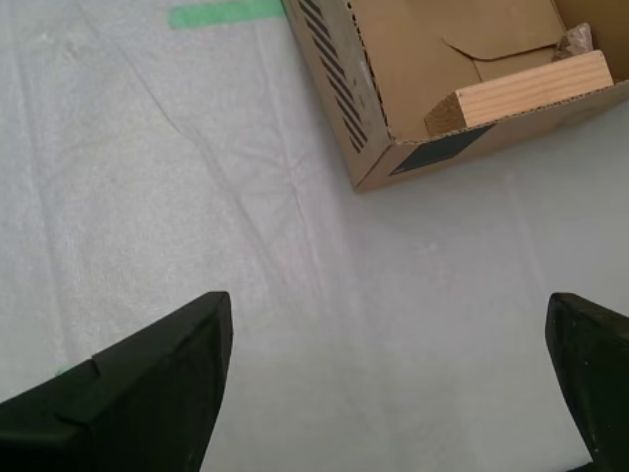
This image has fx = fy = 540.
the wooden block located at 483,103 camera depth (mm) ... 337
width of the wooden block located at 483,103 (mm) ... 24
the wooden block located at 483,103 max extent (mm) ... 124
